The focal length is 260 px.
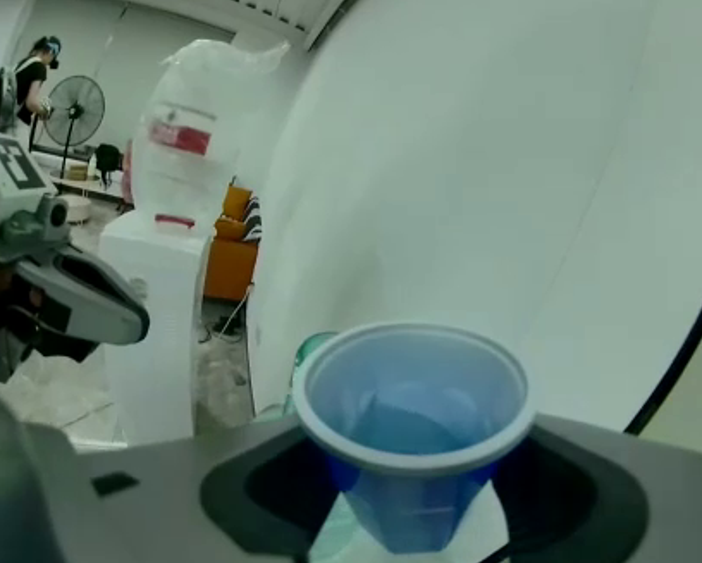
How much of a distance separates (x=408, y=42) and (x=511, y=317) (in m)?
0.636

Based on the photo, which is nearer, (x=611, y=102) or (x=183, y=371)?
(x=611, y=102)

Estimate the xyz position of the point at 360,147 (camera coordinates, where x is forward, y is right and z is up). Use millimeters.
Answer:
(532, 12, 292)

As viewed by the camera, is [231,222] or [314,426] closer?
[314,426]

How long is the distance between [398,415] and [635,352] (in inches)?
5.78

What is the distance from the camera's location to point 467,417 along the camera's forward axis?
100mm

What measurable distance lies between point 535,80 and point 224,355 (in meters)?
1.741

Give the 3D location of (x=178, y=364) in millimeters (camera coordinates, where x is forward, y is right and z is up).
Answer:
(751, -543, -249)

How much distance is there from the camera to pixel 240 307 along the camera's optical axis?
6.046 ft

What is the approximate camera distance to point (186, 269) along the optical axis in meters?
0.661

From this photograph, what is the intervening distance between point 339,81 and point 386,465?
121.7 centimetres

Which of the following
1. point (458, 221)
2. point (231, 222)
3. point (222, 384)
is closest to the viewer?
point (458, 221)

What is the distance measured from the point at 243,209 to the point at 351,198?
2727 mm

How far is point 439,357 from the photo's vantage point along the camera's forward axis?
10.8 cm

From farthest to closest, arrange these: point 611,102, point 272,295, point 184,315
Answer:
point 272,295 → point 184,315 → point 611,102

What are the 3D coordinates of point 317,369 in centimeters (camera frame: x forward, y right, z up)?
(10.3, -1.4, -3.5)

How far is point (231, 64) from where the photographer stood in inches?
19.79

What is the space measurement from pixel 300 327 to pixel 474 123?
0.578 m

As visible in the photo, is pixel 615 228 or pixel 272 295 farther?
pixel 272 295

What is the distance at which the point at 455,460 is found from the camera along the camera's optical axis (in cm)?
6.1

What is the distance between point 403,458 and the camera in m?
0.064

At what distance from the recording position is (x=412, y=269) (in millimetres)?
301

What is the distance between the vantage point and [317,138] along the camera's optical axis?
0.959m
